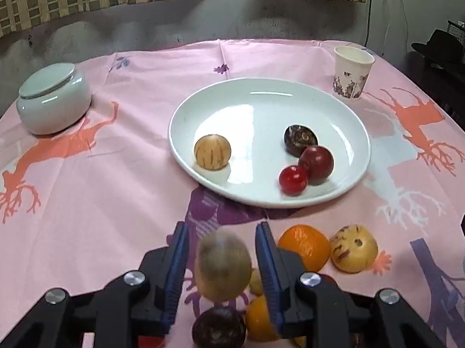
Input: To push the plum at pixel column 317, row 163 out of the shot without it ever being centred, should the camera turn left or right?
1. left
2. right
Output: 1.
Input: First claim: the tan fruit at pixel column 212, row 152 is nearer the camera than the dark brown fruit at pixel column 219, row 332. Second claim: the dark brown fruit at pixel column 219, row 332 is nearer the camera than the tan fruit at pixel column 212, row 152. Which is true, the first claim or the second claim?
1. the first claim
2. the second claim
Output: 2.
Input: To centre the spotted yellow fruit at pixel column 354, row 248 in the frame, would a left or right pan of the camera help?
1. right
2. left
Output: 1.
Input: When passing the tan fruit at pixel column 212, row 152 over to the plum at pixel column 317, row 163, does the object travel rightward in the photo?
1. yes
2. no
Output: 1.
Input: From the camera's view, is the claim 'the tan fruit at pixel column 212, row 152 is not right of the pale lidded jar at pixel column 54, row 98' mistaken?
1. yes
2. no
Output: 1.
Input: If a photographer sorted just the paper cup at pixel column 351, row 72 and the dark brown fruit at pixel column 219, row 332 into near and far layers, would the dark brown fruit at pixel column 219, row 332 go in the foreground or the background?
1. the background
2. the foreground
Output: 2.
